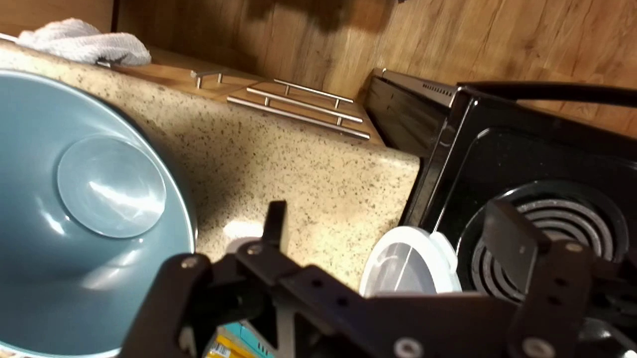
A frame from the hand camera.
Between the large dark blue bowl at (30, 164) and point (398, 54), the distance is 110.3 cm.
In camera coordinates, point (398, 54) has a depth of 125.0 cm.
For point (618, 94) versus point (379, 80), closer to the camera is point (618, 94).
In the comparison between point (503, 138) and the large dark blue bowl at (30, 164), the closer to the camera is point (503, 138).
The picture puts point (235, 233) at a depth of 46.7 cm.
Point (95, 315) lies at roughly 42.0 cm from the camera.
